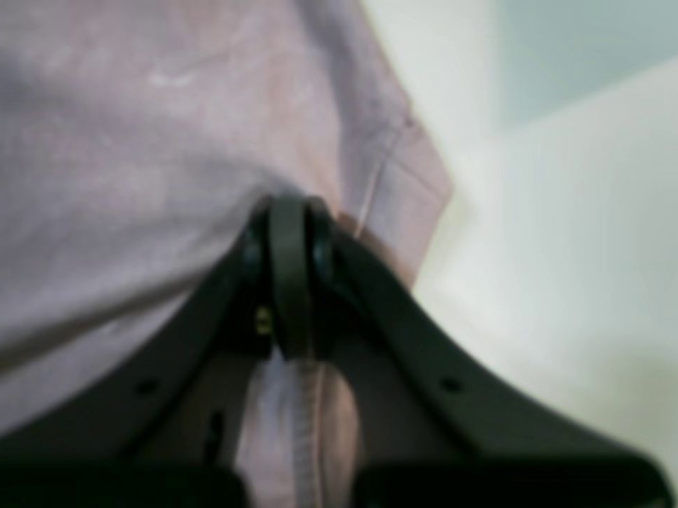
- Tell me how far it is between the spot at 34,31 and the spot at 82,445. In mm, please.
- ~113 mm
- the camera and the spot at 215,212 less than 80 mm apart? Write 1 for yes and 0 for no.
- 0
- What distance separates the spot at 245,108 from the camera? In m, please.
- ~0.110 m
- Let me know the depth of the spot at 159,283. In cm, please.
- ~10.6 cm
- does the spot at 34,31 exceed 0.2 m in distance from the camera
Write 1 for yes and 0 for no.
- 0
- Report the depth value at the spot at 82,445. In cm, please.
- ~4.5 cm
